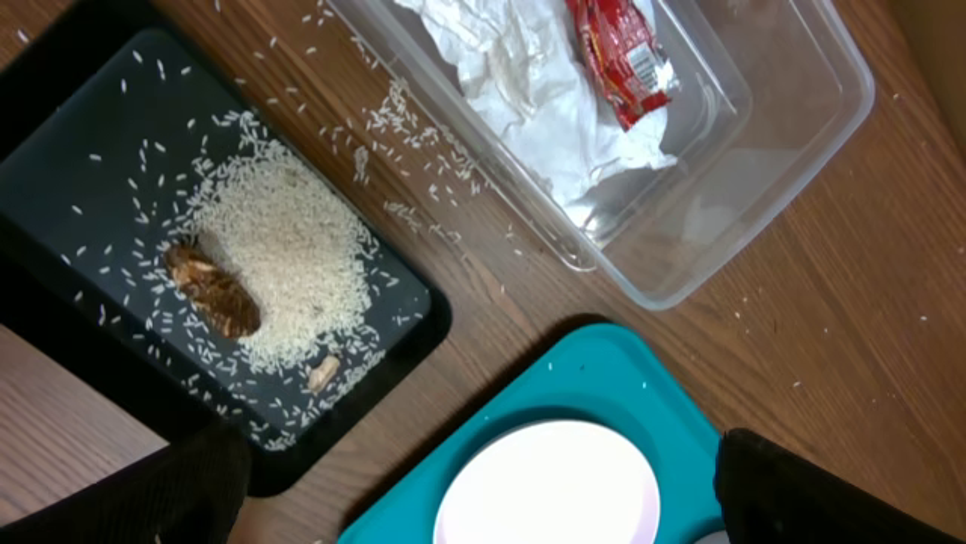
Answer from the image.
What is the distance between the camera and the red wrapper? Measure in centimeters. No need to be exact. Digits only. 32
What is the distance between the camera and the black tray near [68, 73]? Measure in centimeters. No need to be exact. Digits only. 28
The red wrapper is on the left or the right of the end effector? right
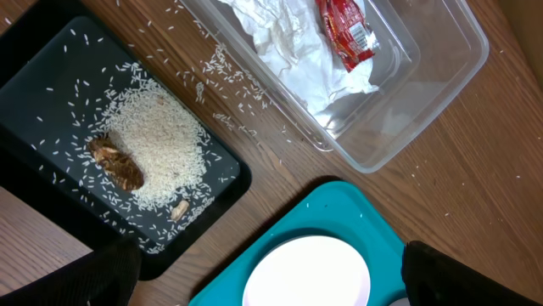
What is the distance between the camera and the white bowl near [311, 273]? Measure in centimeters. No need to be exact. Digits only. 39
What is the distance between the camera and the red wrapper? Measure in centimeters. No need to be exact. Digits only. 31
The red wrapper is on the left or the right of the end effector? right
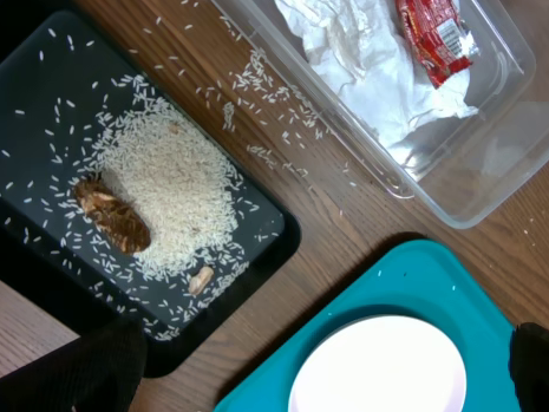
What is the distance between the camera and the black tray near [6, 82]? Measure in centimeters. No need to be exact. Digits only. 28
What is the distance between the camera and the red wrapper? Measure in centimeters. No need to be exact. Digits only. 31
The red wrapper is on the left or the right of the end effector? right
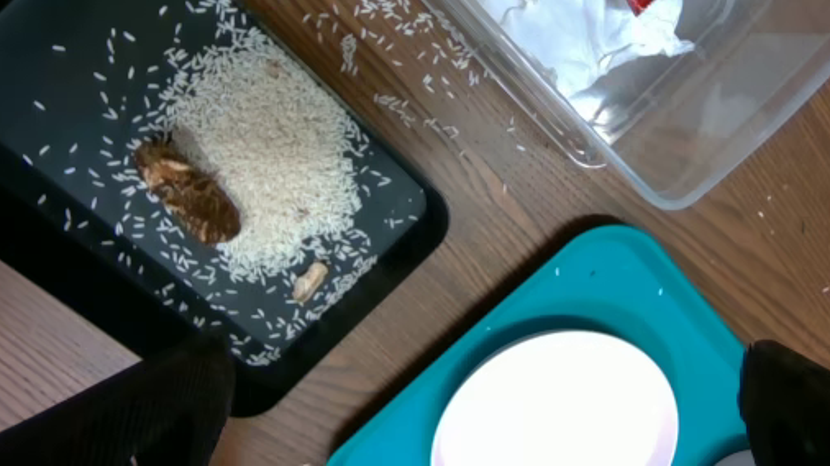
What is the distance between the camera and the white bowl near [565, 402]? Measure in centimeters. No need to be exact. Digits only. 40
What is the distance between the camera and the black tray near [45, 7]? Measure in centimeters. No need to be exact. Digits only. 29
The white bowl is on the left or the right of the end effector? right
